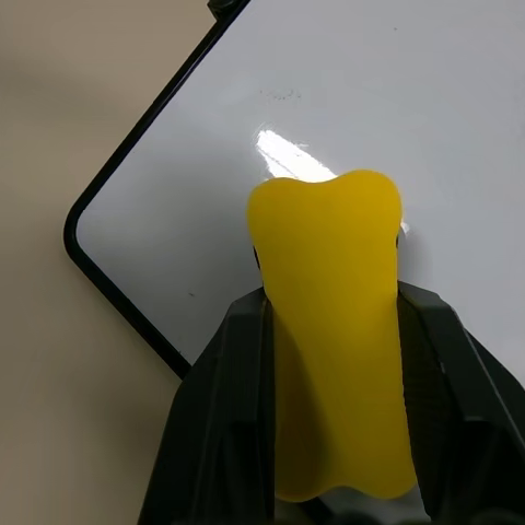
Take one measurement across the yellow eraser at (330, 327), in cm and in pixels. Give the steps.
Physical size ≈ 6.4 cm
Opposite edges: (322, 182), (339, 485)
Apparent size = √((339 − 322)² + (485 − 182)²) = 303 px
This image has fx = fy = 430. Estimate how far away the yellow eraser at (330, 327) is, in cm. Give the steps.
Depth = focal length × physical size / apparent size = 430 × 6.4 / 303 = 9.1 cm
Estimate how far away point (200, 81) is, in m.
0.134
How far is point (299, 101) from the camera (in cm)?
12.5
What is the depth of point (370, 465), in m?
0.086
